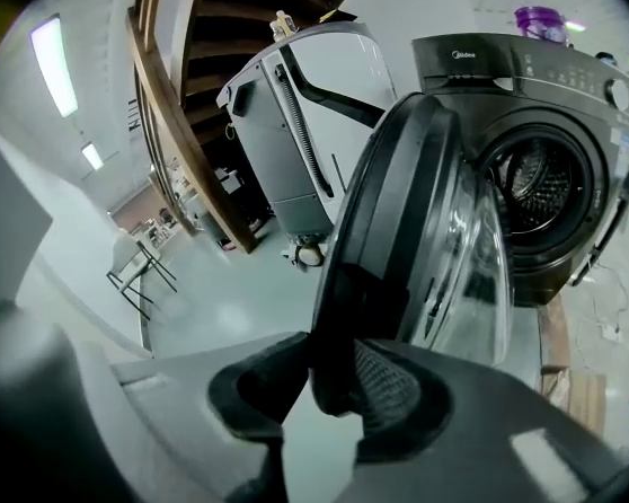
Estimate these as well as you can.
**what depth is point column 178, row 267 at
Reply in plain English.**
The distance from the camera to point column 178, row 267 is 6.4 feet.

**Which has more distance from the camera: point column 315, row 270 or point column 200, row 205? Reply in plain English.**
Of point column 200, row 205 and point column 315, row 270, the one sitting further away is point column 200, row 205.

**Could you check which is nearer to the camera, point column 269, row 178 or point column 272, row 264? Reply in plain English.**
In the comparison between point column 269, row 178 and point column 272, row 264, the closer to the camera is point column 269, row 178.

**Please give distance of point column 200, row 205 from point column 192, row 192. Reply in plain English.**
Straight-line distance, point column 200, row 205 to point column 192, row 192: 0.5 feet.

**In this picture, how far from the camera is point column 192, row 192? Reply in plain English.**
The depth of point column 192, row 192 is 4.3 feet.

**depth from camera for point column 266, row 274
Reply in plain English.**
The camera is separated from point column 266, row 274 by 3.9 feet.

